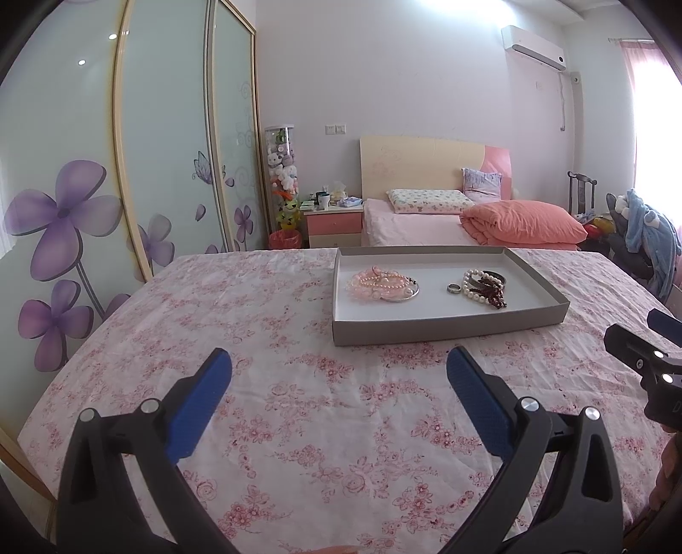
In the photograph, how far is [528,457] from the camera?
4.0 centimetres

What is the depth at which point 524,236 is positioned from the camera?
108.3cm

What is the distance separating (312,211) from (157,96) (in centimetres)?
145.3

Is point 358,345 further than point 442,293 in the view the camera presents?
No

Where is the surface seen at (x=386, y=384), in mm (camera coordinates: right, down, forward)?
(44, 101, 233)

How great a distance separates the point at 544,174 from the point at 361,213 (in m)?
2.174

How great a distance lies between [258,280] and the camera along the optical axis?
43.4 cm

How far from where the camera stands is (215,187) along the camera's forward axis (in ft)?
4.623

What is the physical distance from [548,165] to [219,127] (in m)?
3.146

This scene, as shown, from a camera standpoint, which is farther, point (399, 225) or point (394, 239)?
point (399, 225)

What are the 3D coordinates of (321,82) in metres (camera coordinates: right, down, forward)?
(-0.164, -1.709, 1.818)

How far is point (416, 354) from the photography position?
26.5 cm

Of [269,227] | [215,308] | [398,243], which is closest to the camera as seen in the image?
[215,308]

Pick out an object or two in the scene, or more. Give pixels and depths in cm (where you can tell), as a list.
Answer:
- nightstand [334, 226]: 207.3 cm
- silver bangle [406, 300]
- shallow grey tray [443, 330]: 26.9 cm
- small metal ring [453, 289]
- white pearl bracelet [474, 286]
- orange quilt [524, 221]: 108.7 cm

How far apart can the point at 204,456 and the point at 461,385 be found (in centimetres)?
20.5

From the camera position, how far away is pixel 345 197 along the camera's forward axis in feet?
7.136

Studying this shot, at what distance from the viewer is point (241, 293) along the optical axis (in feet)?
1.295

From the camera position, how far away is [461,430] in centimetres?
17.7
